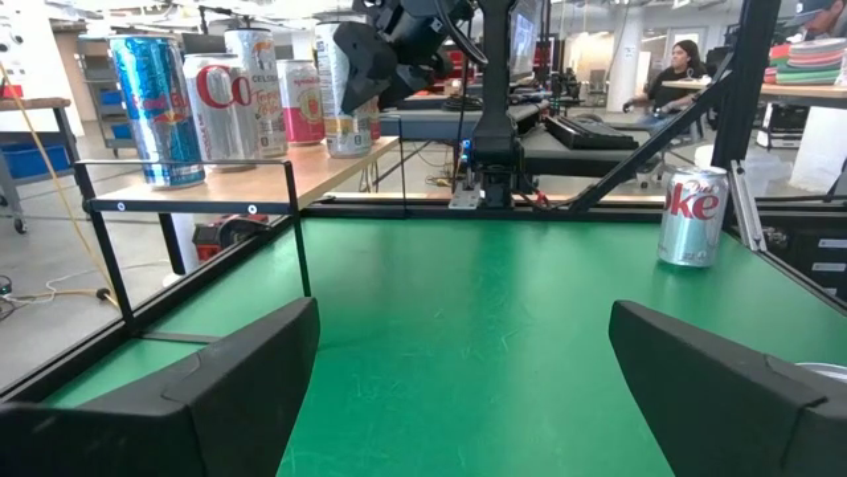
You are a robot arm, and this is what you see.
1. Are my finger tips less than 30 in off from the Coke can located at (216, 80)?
yes
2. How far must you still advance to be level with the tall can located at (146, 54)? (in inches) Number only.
11.8
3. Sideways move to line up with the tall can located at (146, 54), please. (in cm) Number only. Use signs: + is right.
-25.3
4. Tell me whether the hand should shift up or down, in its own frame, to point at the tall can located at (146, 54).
up
